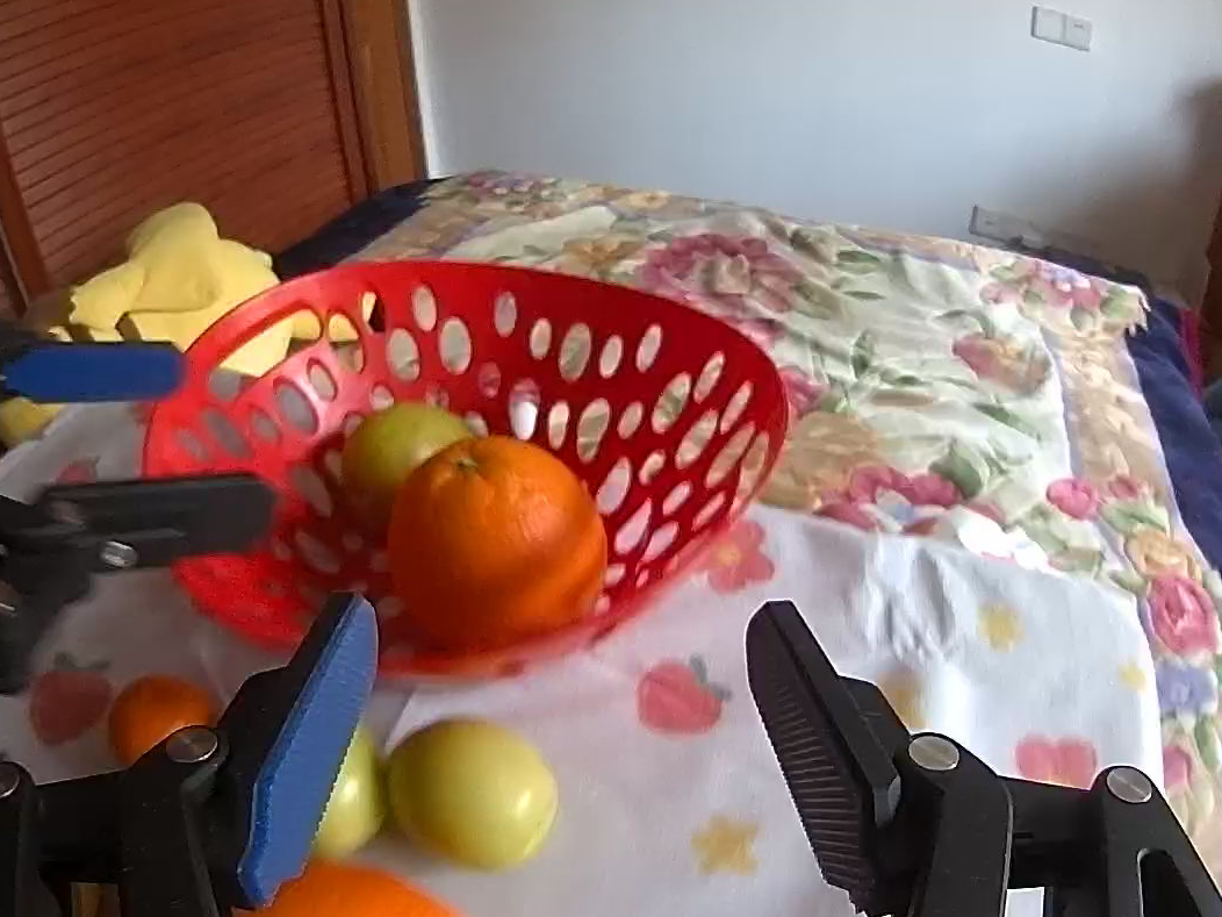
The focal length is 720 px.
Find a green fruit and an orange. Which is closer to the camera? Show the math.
Green fruit: at (473, 795), depth ≈ 18.9 cm
Orange: at (493, 538), depth ≈ 22.7 cm
Depths: 18.9 < 22.7
Closer to the camera: green fruit
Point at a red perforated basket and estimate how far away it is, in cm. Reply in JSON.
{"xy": [667, 412], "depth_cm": 31.8}
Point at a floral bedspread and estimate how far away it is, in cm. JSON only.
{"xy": [950, 375], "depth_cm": 86.5}
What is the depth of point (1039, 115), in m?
1.470
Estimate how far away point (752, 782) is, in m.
0.225
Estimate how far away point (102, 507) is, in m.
0.119
